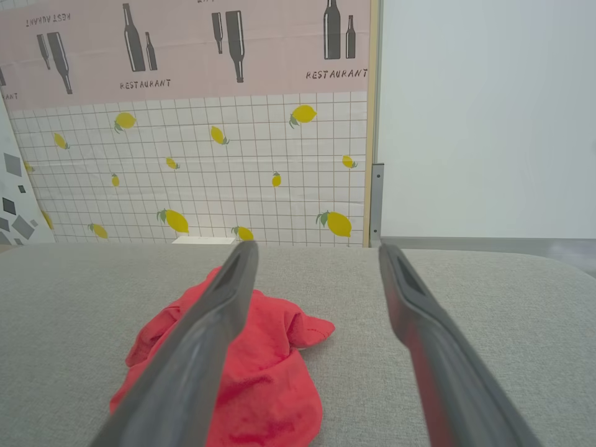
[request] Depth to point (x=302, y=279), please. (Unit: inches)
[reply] 16.8 in
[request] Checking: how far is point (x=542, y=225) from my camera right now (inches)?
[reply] 41.3 in
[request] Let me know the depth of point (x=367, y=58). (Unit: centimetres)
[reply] 82.4 cm
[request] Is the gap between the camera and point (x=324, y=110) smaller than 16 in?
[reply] no
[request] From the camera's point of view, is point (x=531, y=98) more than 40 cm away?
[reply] yes
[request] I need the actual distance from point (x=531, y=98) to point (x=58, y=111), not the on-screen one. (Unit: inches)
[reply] 60.2 in
